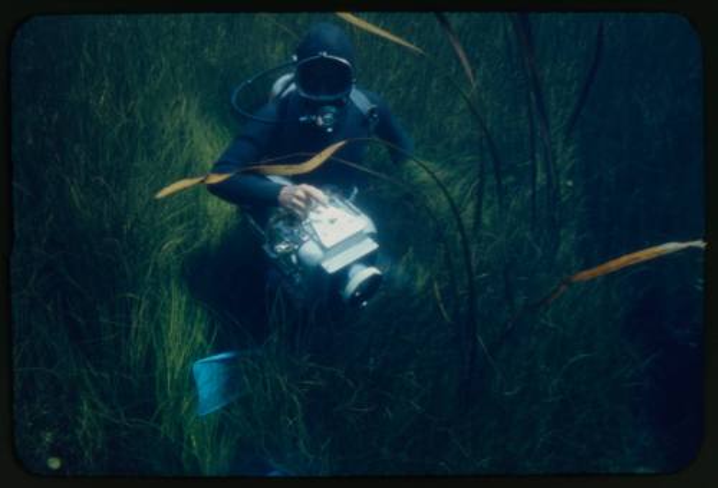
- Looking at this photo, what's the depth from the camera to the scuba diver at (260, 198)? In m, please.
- 3.85 metres
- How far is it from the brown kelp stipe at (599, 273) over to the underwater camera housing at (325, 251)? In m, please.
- 0.82 metres
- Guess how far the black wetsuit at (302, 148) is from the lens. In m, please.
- 3.88 metres
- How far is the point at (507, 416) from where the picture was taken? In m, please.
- 3.98 metres
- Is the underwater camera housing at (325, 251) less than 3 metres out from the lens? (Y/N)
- N
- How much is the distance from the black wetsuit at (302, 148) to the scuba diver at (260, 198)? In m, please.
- 0.19 metres
